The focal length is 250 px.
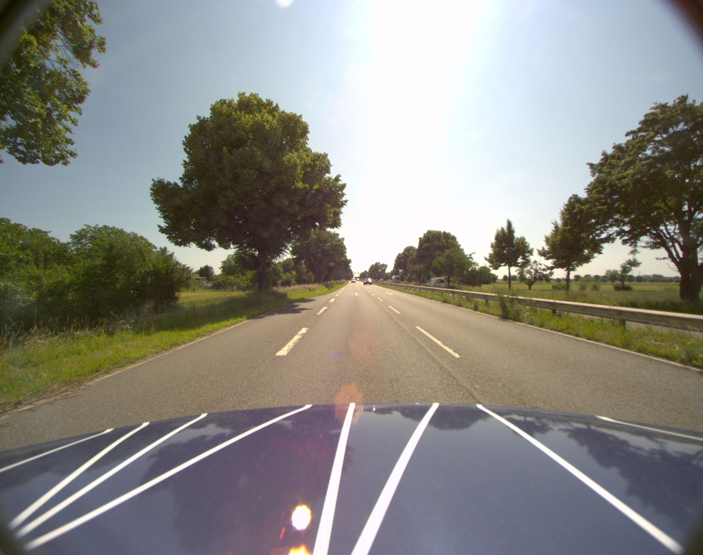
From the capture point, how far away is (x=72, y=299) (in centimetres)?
1372

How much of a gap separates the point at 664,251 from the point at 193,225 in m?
30.4

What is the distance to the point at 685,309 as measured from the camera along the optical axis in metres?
13.5

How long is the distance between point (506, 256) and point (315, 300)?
27.7 meters

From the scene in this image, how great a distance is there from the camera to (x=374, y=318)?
10124 millimetres

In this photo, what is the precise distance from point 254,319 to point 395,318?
5968 millimetres

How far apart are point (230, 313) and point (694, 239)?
25668 millimetres

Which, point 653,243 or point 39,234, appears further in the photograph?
point 39,234

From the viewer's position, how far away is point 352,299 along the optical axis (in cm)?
1976

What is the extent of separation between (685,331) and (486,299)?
7096mm

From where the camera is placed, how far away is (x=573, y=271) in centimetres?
2581

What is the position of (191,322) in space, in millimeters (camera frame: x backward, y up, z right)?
(-9658, -1661, -6319)

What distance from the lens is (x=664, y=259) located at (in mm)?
15677

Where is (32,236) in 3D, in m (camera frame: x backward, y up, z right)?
(-53.02, 9.46, -68.89)

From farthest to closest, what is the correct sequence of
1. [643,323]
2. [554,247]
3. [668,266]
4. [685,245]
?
[554,247] → [668,266] → [685,245] → [643,323]

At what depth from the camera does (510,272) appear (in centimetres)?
3442

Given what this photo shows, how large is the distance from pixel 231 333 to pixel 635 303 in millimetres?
23452

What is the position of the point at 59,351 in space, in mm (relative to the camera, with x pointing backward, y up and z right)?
(-6010, -1739, -7146)

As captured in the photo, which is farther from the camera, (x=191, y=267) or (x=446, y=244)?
(x=446, y=244)

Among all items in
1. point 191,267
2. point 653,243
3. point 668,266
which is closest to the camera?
point 668,266

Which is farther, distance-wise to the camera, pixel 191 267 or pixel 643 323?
pixel 191 267

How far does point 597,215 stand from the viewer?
50.0ft

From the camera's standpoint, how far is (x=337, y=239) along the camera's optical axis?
162ft
